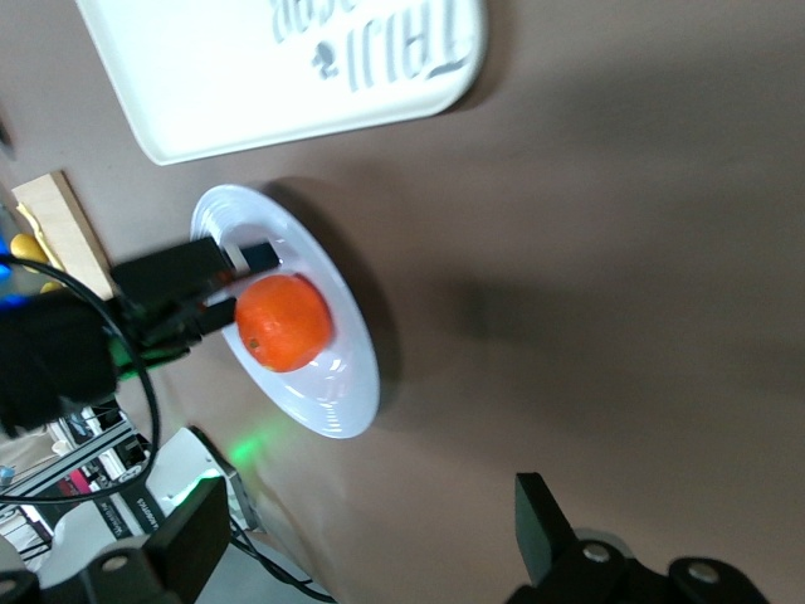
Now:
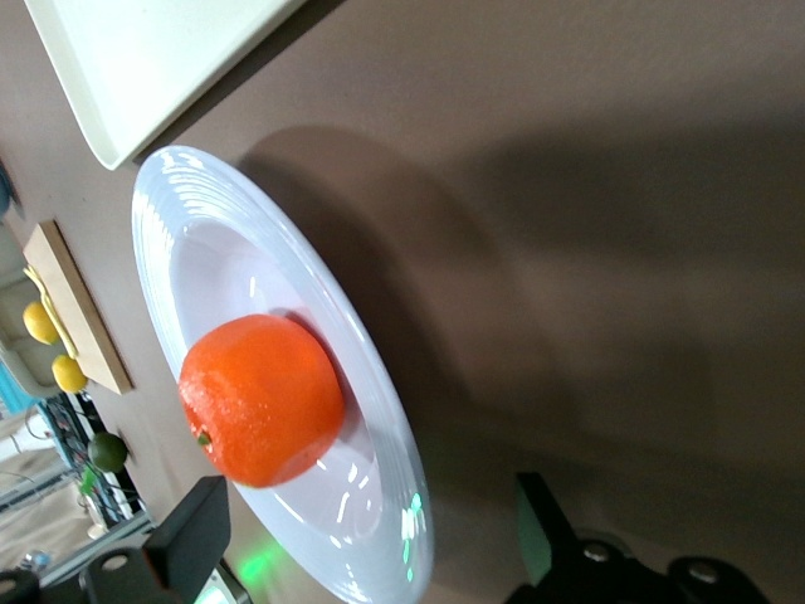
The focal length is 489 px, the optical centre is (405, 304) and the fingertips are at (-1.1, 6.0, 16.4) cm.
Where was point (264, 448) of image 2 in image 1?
[288, 349]
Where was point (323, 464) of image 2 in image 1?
[315, 362]
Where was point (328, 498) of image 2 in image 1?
[317, 381]
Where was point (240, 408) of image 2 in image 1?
[277, 327]
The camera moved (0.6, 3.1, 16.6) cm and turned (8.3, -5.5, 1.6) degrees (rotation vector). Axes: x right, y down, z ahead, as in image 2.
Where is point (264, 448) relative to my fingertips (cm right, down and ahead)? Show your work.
Match in image 1: (288, 349)
Lens distortion: small
With the camera's turn undone = (288, 349) rotated by (-8.3, 5.5, -1.6) degrees = (337, 423)
Disparity in x = 337 − 264 = 73 px
Pixels from centre = 337 − 405 = -68 px
Depth = (focal length × move right − pixels from centre × move ahead) / disparity = (489 × 0.6 − (-68) × 16.6) / 73 = (293.4 − (-1128.8)) / 73 = 1422.2 / 73 = 19.5 cm
Right of the camera = (x − centre x) × depth / focal length = (264 − 405) × 19.5 / 489 = -5.6 cm
Down from the camera = (y − centre y) × depth / focal length = (448 − 304) × 19.5 / 489 = 5.7 cm
Offset = (right, down, depth) − fingertips = (-5.6, 5.7, 19.5) − (-1.1, 6.0, 16.4) = (-4.5, -0.3, 3.1) cm
Would closing now pinch that exact spot? no
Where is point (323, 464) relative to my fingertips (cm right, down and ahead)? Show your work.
Match in image 1: (315, 362)
Lens distortion: small
With the camera's turn undone = (315, 362) rotated by (-8.3, 5.5, -1.6) degrees = (364, 436)
Disparity in x = 364 − 323 = 41 px
Pixels from centre = 364 − 405 = -41 px
Depth = (focal length × move right − pixels from centre × move ahead) / disparity = (489 × 0.6 − (-41) × 16.6) / 41 = (293.4 − (-680.6)) / 41 = 974 / 41 = 23.8 cm
Right of the camera = (x − centre x) × depth / focal length = (323 − 405) × 23.8 / 489 = -4.0 cm
Down from the camera = (y − centre y) × depth / focal length = (464 − 304) × 23.8 / 489 = 7.8 cm
Offset = (right, down, depth) − fingertips = (-4.0, 7.8, 23.8) − (-1.1, 6.0, 16.4) = (-2.9, 1.8, 7.4) cm
Would closing now pinch that exact spot? no
